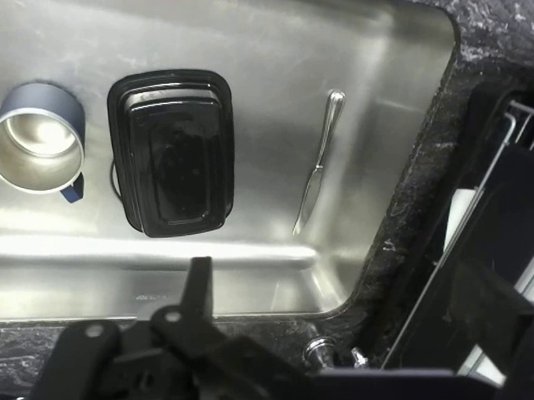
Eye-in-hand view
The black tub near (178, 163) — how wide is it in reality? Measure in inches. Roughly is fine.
approx. 6 in

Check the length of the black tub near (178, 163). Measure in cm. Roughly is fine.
approx. 21 cm

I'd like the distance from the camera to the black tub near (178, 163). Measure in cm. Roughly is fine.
approx. 53 cm

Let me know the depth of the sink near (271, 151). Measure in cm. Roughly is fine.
approx. 60 cm

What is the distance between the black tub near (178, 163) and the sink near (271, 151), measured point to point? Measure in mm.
approx. 140 mm

